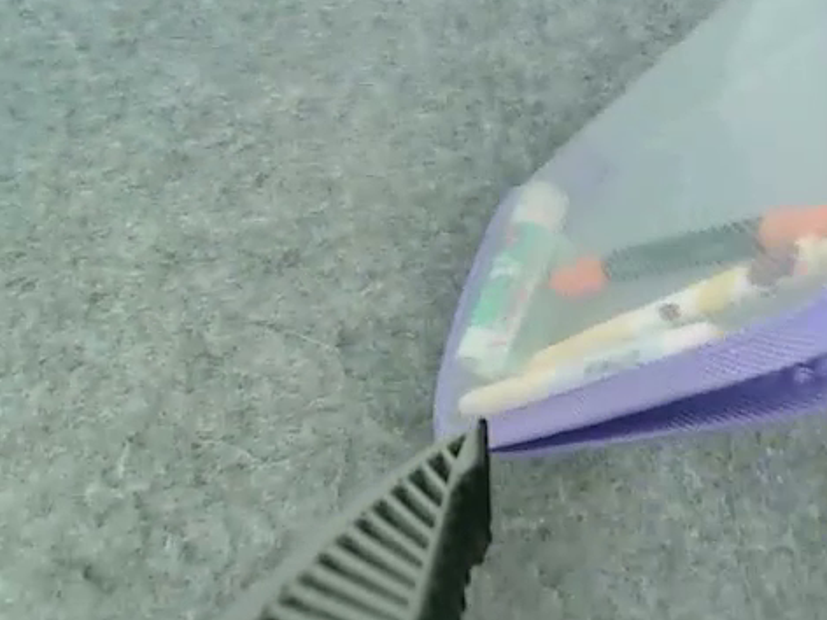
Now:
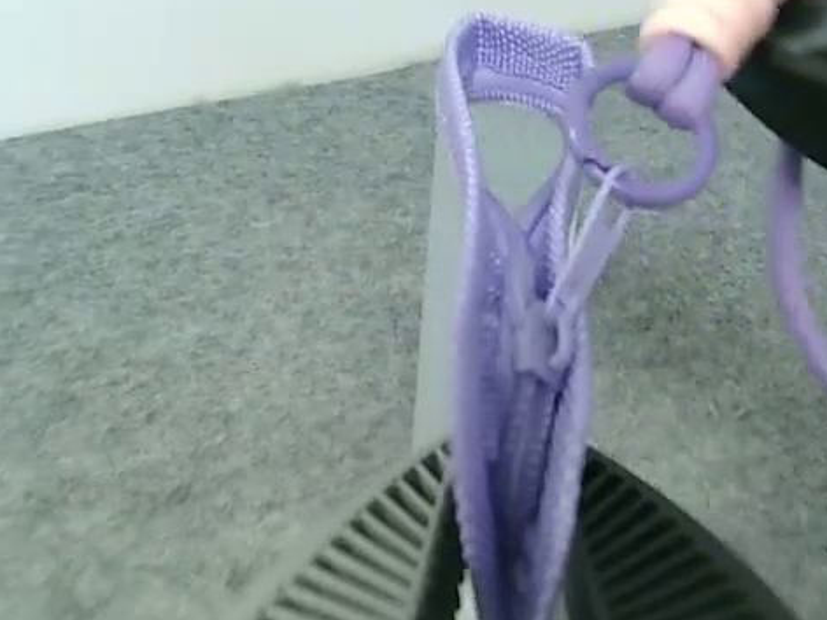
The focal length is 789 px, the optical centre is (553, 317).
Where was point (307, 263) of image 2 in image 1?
[400, 22]
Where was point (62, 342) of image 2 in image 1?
[168, 98]
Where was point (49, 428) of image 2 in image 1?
[167, 186]
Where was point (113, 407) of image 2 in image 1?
[223, 168]
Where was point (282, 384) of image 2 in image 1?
[380, 154]
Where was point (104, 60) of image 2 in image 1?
out of view
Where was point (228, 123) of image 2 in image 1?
out of view
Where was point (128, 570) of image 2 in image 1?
[251, 323]
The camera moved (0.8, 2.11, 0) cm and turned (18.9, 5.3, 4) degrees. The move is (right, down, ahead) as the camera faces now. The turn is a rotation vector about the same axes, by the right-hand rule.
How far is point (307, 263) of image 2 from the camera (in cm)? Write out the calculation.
Same point in image 1: (400, 22)
Lens distortion: small
With the camera's turn undone = (400, 22) rotated by (-18.9, -5.3, -4) degrees = (323, 305)
Parallax in y = 305 - 263 = 42 px
Pixels from centre = 305 - 317 = -12 px
Depth = (focal length × move down - pixels from centre × move ahead) / parallax = (789 × 2.11 - (-12) × 0) / 42 = (1664.79 - 0) / 42 = 1664.79 / 42 = 39.6 cm
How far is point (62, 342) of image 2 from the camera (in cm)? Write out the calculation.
Same point in image 1: (168, 98)
Lens distortion: small
With the camera's turn undone = (168, 98) rotated by (-18.9, -5.3, -4) degrees = (81, 390)
Parallax in y = 390 - 342 = 48 px
Pixels from centre = 390 - 317 = 73 px
Depth = (focal length × move down - pixels from centre × move ahead) / parallax = (789 × 2.11 - 73 × 0) / 48 = (1664.79 - 0) / 48 = 1664.79 / 48 = 34.7 cm
